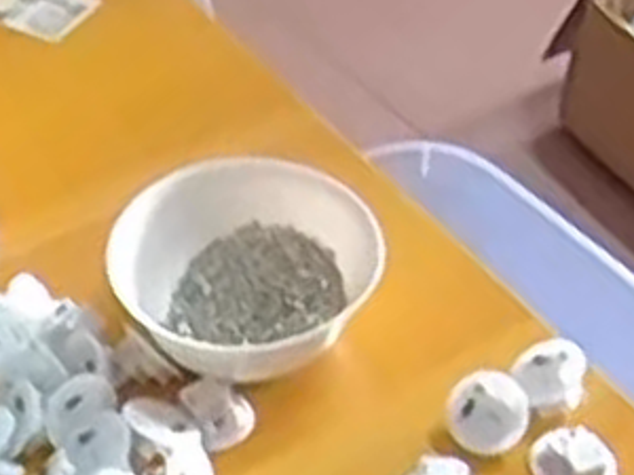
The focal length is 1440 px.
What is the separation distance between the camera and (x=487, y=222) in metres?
1.08

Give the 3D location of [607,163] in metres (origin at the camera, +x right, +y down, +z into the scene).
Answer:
(0.277, -0.072, 1.395)

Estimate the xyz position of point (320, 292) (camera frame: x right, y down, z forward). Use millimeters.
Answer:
(1, 24, 645)

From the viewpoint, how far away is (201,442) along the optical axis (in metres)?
0.59

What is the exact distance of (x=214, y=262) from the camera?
658 mm

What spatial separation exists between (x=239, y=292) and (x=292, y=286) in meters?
0.02

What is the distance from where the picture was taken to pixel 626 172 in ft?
4.52

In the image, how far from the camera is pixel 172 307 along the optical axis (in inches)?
25.35

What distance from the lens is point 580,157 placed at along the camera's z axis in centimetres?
142.0

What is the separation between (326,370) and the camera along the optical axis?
0.63m

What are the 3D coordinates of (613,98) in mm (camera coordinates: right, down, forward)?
(279, -132, 1369)

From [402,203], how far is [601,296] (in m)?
0.37

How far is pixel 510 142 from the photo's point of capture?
153.6 centimetres

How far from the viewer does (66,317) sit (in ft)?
2.06
